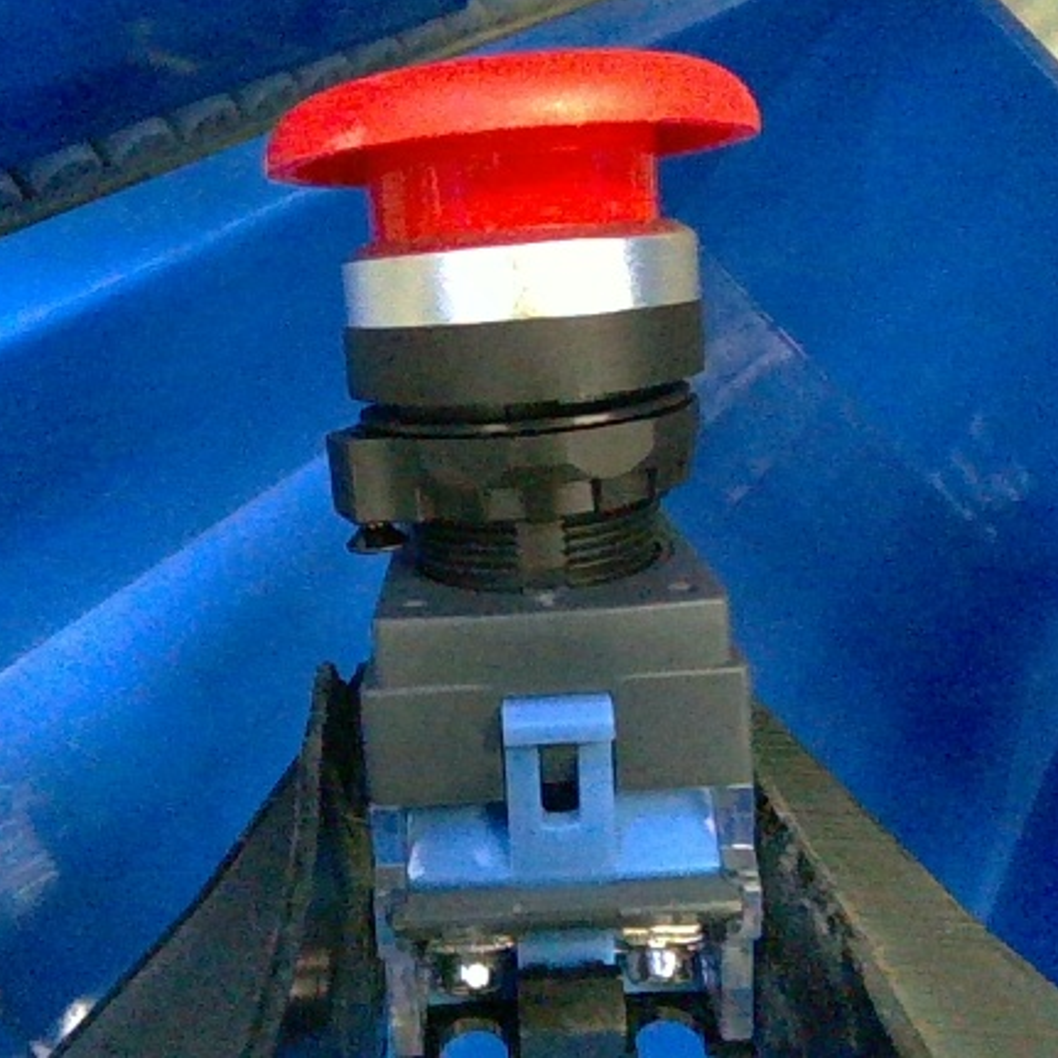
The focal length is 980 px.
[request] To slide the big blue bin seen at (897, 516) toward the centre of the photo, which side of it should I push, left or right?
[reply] right
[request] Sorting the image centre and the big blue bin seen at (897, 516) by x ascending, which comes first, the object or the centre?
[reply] the centre
